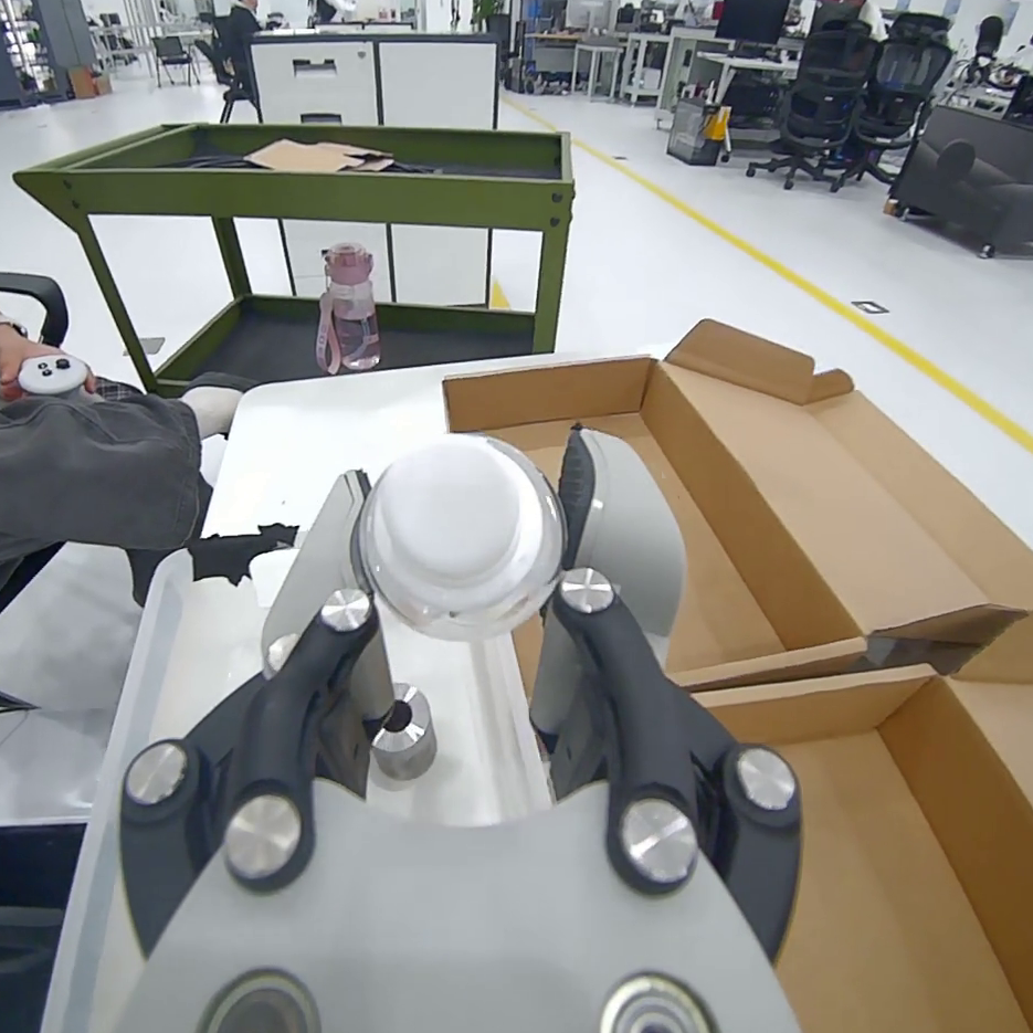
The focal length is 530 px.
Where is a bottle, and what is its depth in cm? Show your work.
Location: (348, 336)
Endpoints: (320, 308), (375, 308)
Size in the image = 375 - 320 = 55 px
Real size: about 9.5 cm
Distance = focal length * real size / size in the image = 530 * 9.5 / 55 = 91.5 cm
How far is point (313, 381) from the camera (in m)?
0.623
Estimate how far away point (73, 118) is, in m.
4.271
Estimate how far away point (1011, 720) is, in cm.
26.5
